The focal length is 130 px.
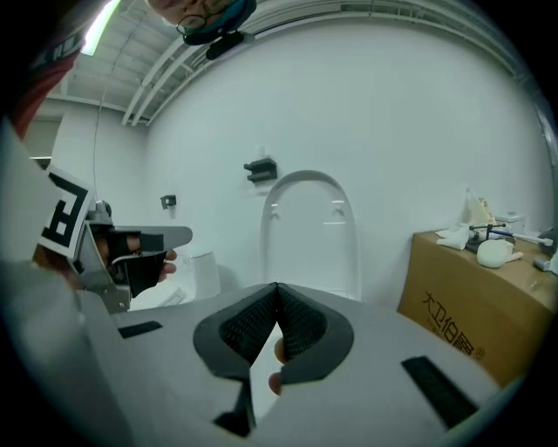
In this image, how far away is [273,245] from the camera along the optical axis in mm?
531

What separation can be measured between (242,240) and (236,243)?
0.060 meters

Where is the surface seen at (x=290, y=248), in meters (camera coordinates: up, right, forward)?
(-0.112, 0.048, 0.512)

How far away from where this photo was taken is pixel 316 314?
65mm

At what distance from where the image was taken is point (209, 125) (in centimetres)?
88.8

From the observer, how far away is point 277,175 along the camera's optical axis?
2.376ft

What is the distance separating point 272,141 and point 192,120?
3.292 feet

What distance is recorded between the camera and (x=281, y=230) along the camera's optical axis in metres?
0.527

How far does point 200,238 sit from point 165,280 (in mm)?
471

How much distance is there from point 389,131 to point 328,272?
0.761m

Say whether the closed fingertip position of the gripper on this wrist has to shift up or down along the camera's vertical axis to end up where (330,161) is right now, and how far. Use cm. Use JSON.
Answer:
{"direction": "up", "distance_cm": 35.4}

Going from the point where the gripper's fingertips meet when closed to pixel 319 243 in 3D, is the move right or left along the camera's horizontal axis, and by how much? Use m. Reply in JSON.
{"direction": "right", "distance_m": 0.162}

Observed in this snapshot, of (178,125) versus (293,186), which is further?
(178,125)

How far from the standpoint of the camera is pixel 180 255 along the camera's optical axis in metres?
0.704

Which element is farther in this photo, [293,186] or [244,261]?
[244,261]

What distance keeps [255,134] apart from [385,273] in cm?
111.6

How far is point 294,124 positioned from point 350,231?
65.2 centimetres

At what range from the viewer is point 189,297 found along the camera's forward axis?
583mm

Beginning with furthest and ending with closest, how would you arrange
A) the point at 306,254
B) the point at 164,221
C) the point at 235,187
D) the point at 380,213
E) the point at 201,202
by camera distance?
the point at 164,221 > the point at 201,202 > the point at 235,187 > the point at 380,213 > the point at 306,254

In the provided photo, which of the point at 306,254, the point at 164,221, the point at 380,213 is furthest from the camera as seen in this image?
the point at 164,221

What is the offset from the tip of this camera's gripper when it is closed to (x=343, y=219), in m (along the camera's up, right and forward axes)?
(0.055, 0.246, 0.352)

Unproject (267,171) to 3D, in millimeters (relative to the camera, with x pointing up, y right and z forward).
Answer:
(258, -61, 674)

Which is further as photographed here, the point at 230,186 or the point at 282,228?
the point at 230,186

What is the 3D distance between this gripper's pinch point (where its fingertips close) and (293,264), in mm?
420

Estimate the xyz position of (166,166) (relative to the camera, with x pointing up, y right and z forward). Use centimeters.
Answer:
(62.5, -131.0, 119.0)

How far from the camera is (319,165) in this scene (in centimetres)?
63.7

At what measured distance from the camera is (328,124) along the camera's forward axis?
0.591 metres
